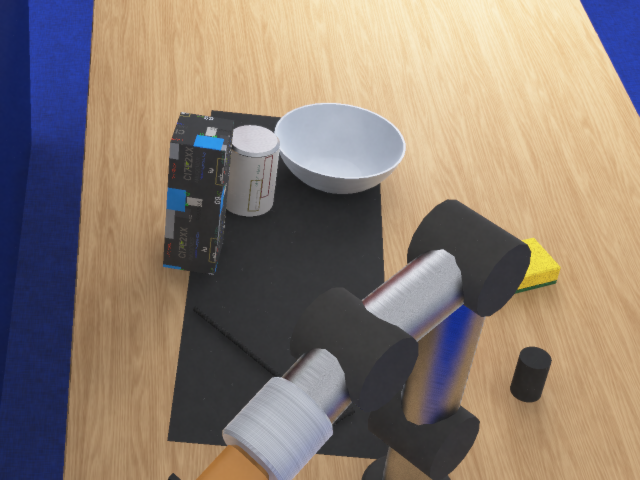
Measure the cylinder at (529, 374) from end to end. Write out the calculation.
Actual span ~ 6.7 cm
Edges: (522, 400), (538, 348)
Span in the image = sqrt((538 - 522)**2 + (400 - 348)**2) = 54 px
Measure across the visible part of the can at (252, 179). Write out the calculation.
Actual span ~ 12.4 cm
Edges: (249, 216), (257, 126)
Span in the image = sqrt((257 - 249)**2 + (216 - 126)**2) = 90 px
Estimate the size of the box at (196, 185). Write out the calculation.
Actual span ~ 21.1 cm
Edges: (189, 270), (203, 115)
Span in the image = sqrt((203 - 189)**2 + (270 - 115)**2) = 156 px
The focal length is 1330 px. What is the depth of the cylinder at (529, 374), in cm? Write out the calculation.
Depth = focal length * actual span / span in the image = 1330 * 6.7 / 54 = 165.0 cm
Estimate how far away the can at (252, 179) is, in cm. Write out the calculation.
Depth = focal length * actual span / span in the image = 1330 * 12.4 / 90 = 183.2 cm
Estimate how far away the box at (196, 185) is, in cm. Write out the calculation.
Depth = focal length * actual span / span in the image = 1330 * 21.1 / 156 = 179.9 cm
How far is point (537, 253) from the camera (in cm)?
181.8
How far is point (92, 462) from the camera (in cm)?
147.5
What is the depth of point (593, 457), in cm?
157.1
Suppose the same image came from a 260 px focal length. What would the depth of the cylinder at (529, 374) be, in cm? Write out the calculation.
Depth = focal length * actual span / span in the image = 260 * 6.7 / 54 = 32.3 cm
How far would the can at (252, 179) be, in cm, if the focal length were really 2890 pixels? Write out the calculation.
Depth = focal length * actual span / span in the image = 2890 * 12.4 / 90 = 398.2 cm
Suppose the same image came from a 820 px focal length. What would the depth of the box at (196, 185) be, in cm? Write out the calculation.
Depth = focal length * actual span / span in the image = 820 * 21.1 / 156 = 110.9 cm
